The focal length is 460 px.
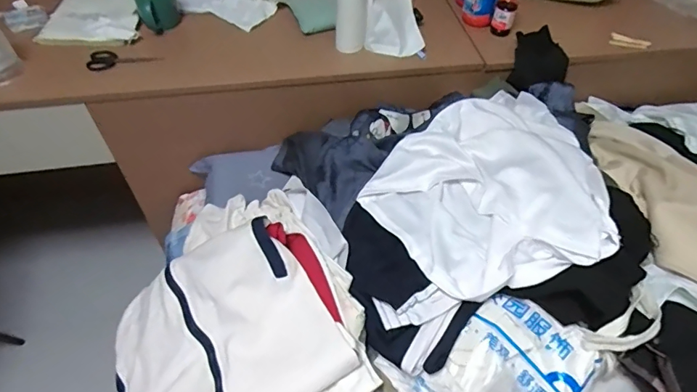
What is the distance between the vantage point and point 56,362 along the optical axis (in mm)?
1478

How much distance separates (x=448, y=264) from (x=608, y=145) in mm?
481

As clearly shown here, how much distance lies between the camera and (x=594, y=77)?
1.066 m

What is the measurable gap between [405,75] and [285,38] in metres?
0.279

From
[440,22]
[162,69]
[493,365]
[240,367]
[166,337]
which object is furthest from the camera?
[440,22]

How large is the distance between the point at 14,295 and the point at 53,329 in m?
0.166

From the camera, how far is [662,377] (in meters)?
0.558

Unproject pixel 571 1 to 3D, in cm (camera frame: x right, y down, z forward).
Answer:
(53.6, -46.6, 110.0)

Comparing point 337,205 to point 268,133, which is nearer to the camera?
point 337,205

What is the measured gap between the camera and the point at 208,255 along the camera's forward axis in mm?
709

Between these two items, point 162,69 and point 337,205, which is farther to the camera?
point 162,69

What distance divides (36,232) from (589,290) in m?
1.576

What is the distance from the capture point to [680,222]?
692 mm

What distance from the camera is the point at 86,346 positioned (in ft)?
4.884

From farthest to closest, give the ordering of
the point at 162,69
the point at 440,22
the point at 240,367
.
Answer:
the point at 440,22
the point at 162,69
the point at 240,367

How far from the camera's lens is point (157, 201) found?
3.914ft

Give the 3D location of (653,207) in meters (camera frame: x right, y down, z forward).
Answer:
(0.481, 0.019, 0.725)

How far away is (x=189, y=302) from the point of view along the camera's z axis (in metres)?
0.695

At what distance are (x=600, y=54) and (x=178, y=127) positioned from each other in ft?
3.134

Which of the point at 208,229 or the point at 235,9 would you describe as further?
the point at 235,9

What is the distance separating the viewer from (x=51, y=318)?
148.1cm

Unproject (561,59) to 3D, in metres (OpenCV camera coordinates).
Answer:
(0.466, -0.298, 1.003)

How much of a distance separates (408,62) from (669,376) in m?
0.699
